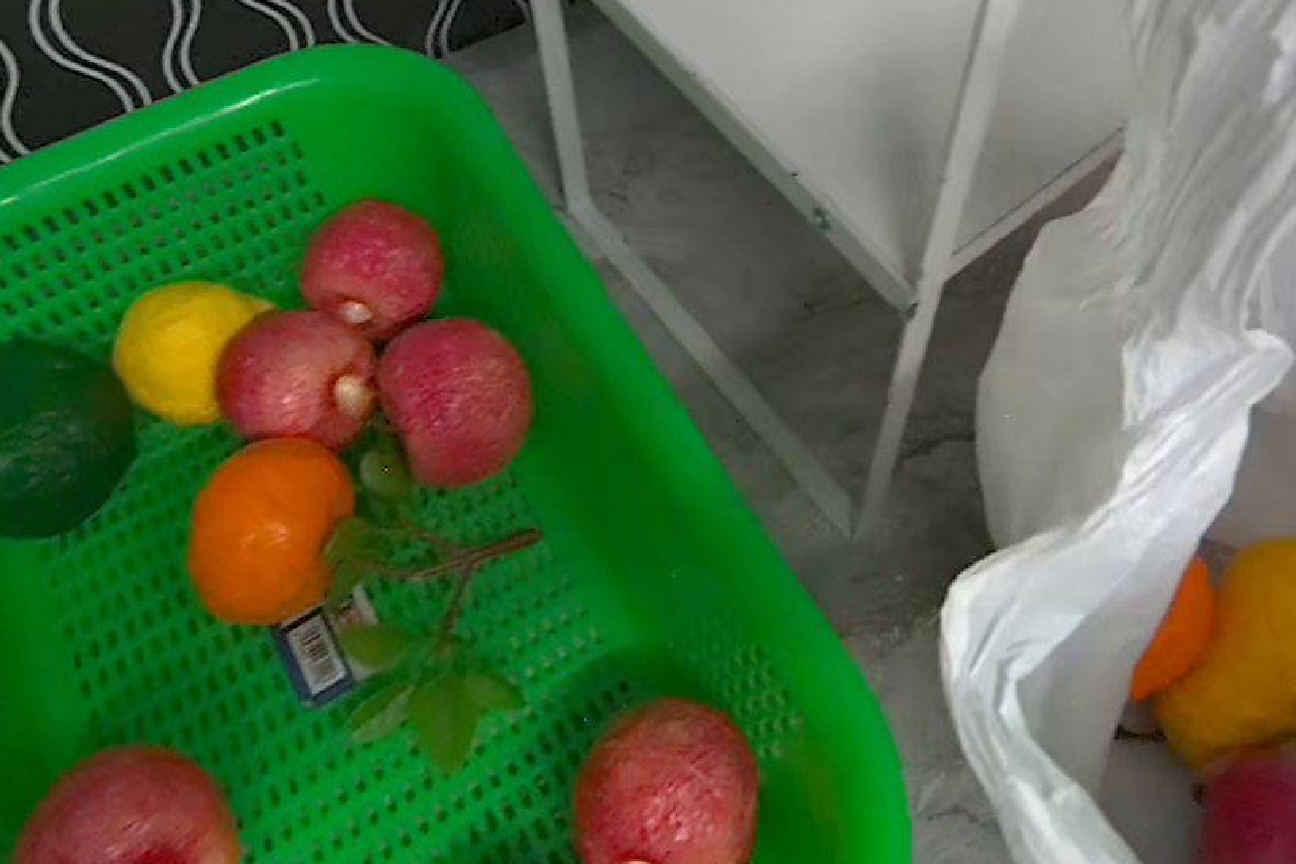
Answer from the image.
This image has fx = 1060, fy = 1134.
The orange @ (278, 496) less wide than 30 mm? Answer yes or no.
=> no
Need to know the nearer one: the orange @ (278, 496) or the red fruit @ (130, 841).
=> the red fruit
